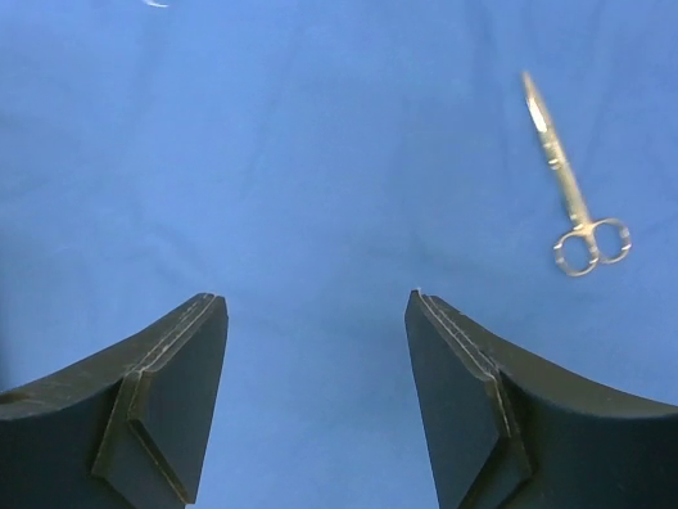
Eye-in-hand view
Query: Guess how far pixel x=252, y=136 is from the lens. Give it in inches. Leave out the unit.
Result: 12.6
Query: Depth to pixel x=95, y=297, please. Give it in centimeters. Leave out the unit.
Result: 31.7
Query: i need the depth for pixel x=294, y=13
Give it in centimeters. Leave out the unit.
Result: 32.0
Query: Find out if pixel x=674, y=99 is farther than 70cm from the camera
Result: No.
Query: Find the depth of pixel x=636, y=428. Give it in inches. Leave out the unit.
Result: 1.7
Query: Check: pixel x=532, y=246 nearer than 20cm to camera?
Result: No.
